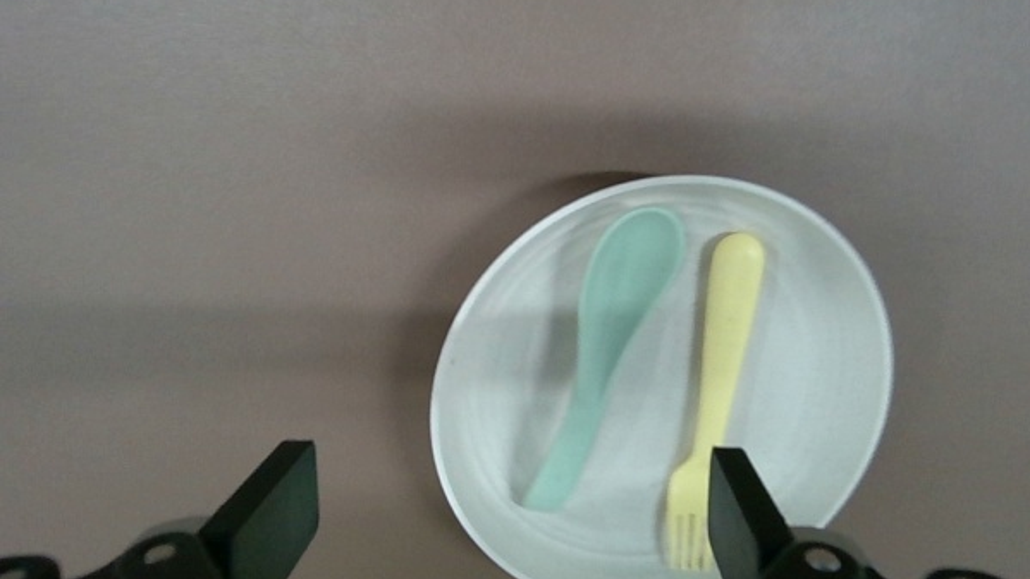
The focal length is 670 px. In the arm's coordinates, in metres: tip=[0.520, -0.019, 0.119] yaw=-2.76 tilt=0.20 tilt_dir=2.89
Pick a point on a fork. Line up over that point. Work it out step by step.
Fork: pixel (735, 275)
Where the gripper would land: (485, 326)
Gap right in the picture ≈ 0.108 m
Gap up in the picture ≈ 0.016 m
Picture right, in the arm's axes = (cos(yaw), sin(yaw)) = (cos(-2.76), sin(-2.76)) = (-0.928, -0.372)
Picture up, in the arm's axes = (-sin(yaw), cos(yaw)) = (0.372, -0.928)
Move = gap right * picture right + gap up * picture up = 0.108 * (-0.928, -0.372) + 0.016 * (0.372, -0.928) = (-0.094, -0.055) m
Target = tip + move = (0.520, -0.019) + (-0.094, -0.055) = (0.426, -0.074) m
Distance to move = sqrt((-0.094)^2 + (-0.055)^2) = 0.109 m
Already lined up (within 0.02 m)? 0.109 >= 0.02, so no
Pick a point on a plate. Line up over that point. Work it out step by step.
Plate: pixel (809, 414)
Where the gripper would land: (485, 326)
Gap right in the picture ≈ 0.151 m
Gap up in the picture ≈ -0.057 m
Picture right, in the arm's axes = (cos(yaw), sin(yaw)) = (cos(-2.76), sin(-2.76)) = (-0.928, -0.372)
Picture up, in the arm's axes = (-sin(yaw), cos(yaw)) = (0.372, -0.928)
Move = gap right * picture right + gap up * picture up = 0.151 * (-0.928, -0.372) + (-0.057) * (0.372, -0.928) = (-0.161, -0.003) m
Target = tip + move = (0.520, -0.019) + (-0.161, -0.003) = (0.359, -0.022) m
Distance to move = sqrt((-0.161)^2 + (-0.003)^2) = 0.161 m
Already lined up (within 0.02 m)? 0.161 >= 0.02, so no
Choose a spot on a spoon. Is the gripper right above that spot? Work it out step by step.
Spoon: pixel (640, 251)
Where the gripper would land: (485, 326)
Gap right in the picture ≈ 0.065 m
Gap up in the picture ≈ 0.030 m
Picture right, in the arm's axes = (cos(yaw), sin(yaw)) = (cos(-2.76), sin(-2.76)) = (-0.928, -0.372)
Picture up, in the arm's axes = (-sin(yaw), cos(yaw)) = (0.372, -0.928)
Move = gap right * picture right + gap up * picture up = 0.065 * (-0.928, -0.372) + 0.030 * (0.372, -0.928) = (-0.049, -0.052) m
Target = tip + move = (0.520, -0.019) + (-0.049, -0.052) = (0.471, -0.071) m
Distance to move = sqrt((-0.049)^2 + (-0.052)^2) = 0.071 m
Lined up (within 0.02 m)? 0.071 >= 0.02, so no
